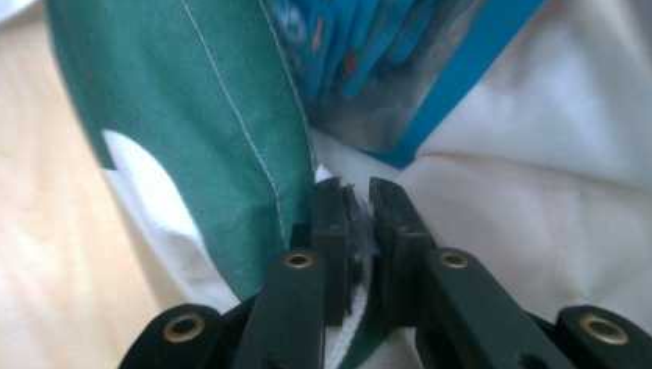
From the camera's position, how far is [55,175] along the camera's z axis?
150mm

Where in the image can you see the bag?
[227,136]

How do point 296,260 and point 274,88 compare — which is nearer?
point 296,260

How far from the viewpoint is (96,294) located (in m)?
0.134

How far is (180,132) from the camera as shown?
9.6 cm

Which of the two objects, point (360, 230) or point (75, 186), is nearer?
point (360, 230)

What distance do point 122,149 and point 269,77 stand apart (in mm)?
49

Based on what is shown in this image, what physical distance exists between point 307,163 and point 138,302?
93 millimetres

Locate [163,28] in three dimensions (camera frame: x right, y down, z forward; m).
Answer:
(-0.045, -0.043, 0.093)

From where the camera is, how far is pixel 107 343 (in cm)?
12.8

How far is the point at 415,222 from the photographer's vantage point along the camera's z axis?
79 mm

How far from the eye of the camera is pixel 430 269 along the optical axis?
2.66 inches

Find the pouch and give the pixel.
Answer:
(397,71)

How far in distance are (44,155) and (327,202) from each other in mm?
146

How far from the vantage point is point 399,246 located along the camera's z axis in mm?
76

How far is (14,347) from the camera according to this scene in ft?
0.408

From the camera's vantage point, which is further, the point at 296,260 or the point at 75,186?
the point at 75,186

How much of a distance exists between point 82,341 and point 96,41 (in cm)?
10.9

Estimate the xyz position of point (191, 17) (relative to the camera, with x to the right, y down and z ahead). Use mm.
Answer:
(-37, -46, 93)
